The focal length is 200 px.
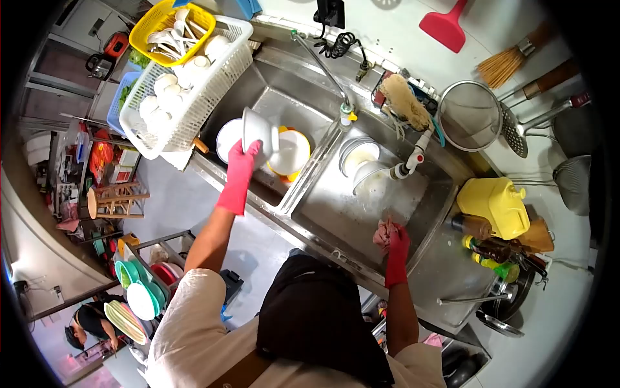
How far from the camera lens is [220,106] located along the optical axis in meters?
0.748

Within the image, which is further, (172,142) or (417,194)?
(417,194)

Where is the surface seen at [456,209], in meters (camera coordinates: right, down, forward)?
(0.591, 0.052, 0.589)

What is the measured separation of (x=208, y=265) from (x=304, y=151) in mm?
607

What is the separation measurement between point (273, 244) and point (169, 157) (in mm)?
965

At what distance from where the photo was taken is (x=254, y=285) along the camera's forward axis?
5.031 ft

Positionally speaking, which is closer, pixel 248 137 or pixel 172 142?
pixel 248 137

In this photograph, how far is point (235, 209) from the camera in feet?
1.424

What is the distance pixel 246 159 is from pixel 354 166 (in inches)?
21.49

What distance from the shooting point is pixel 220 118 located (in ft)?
2.613

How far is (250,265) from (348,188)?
1090 mm

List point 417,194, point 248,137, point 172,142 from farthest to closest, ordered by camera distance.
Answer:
point 417,194, point 172,142, point 248,137

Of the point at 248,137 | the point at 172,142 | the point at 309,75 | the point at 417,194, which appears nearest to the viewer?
the point at 248,137

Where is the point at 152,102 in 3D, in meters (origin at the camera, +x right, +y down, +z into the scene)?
(-0.626, -0.392, 0.586)

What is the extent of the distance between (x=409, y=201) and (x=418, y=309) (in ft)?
1.602

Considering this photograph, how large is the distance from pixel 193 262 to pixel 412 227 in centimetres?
78.3

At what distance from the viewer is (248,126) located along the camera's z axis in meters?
0.463

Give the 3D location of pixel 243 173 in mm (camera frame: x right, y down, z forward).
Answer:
(-134, -51, 443)

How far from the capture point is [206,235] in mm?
399

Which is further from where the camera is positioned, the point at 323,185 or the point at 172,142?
the point at 323,185

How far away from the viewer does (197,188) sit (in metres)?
1.546

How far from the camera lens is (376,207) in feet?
2.830

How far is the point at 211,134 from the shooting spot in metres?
0.808
